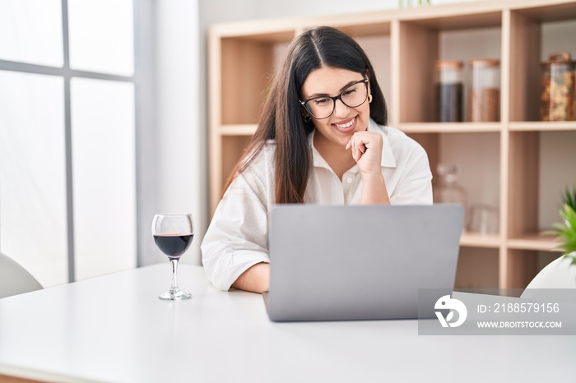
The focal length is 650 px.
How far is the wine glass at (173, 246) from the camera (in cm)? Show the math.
Endpoints: (172, 213), (174, 300)
Physical size ≈ 18.6 cm
Size in pixels = √((174 - 172)² + (300 - 213)²) = 87 px
Distance from the camera = focal length × physical size / size in pixels = 650 × 18.6 / 87 = 139.0 cm
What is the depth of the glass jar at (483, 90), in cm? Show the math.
Endpoints: (485, 58), (485, 121)
Physical size ≈ 27.6 cm
Size in pixels = 121 - 58 = 63 px
Distance from the camera = focal length × physical size / size in pixels = 650 × 27.6 / 63 = 284.8 cm
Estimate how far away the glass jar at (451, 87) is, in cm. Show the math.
Endpoints: (449, 60), (449, 121)
Physical size ≈ 27.8 cm
Size in pixels = 121 - 60 = 61 px
Distance from the camera = focal length × physical size / size in pixels = 650 × 27.8 / 61 = 296.2 cm
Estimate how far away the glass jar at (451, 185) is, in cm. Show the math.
Endpoints: (450, 163), (450, 203)
Physical size ≈ 18.7 cm
Size in pixels = 203 - 163 = 40 px
Distance from the camera = focal length × physical size / size in pixels = 650 × 18.7 / 40 = 303.9 cm
